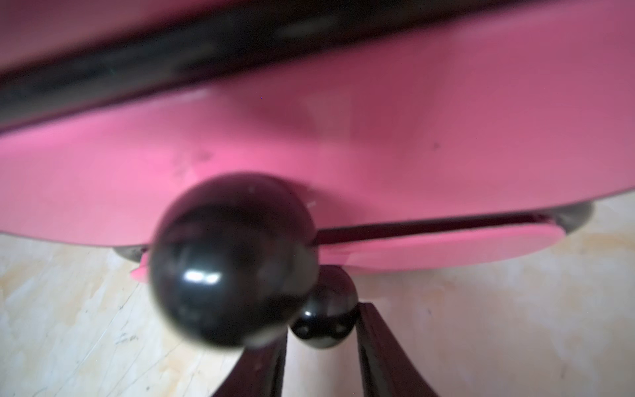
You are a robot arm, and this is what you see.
In this picture, how far from the camera is the spot at (511, 333)?
approx. 10.3 cm
Depth order question: does the spot at (305, 325) come after the spot at (482, 326) going away from the camera? (yes/no)
no
How far do you reckon the spot at (305, 325) is from the spot at (482, 326)?
approx. 8.7 cm
